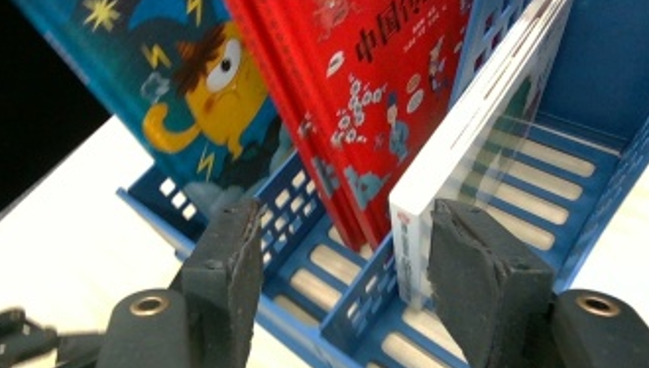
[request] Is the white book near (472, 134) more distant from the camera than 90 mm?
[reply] yep
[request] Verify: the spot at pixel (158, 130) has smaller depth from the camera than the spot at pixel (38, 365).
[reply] yep
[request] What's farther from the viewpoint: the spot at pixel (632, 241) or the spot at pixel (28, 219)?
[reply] spot at pixel (28, 219)
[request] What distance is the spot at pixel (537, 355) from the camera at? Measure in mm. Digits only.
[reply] 71
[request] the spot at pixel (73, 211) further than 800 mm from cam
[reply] nope
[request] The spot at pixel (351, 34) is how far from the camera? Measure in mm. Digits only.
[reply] 198
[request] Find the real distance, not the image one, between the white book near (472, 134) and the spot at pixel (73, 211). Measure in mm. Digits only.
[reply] 371
